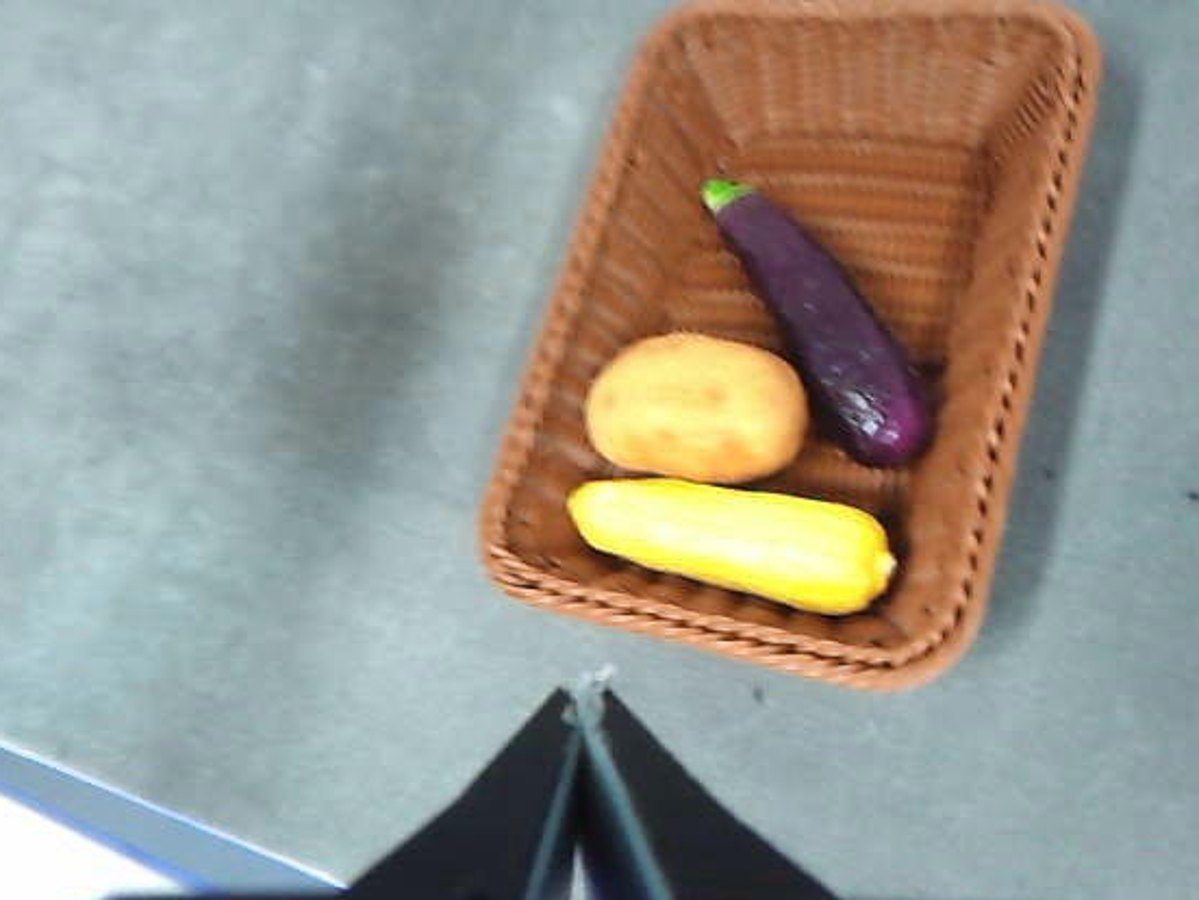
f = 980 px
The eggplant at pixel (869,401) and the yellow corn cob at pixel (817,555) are 6.5 centimetres apart.
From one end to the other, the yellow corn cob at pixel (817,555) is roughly 12.9 centimetres.
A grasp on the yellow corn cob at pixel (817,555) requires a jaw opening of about 3.7 centimetres.
